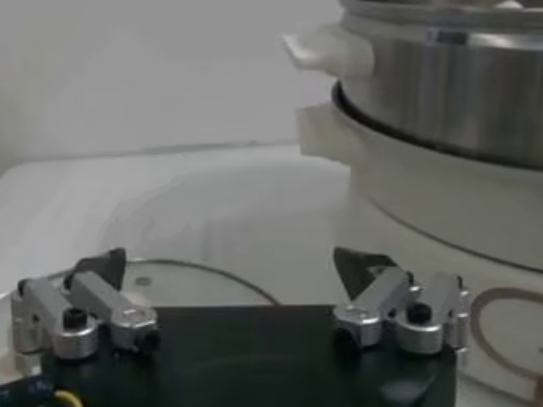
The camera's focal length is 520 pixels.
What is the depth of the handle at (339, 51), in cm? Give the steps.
True size ≈ 5.1 cm
Edges: (286, 51), (373, 51)
Size in the image = 373 − 286 = 87 px
Distance = focal length × true size / size in the image = 520 × 5.1 / 87 = 30.5 cm
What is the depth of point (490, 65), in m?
0.237
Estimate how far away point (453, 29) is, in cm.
24.8
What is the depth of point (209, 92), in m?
0.686
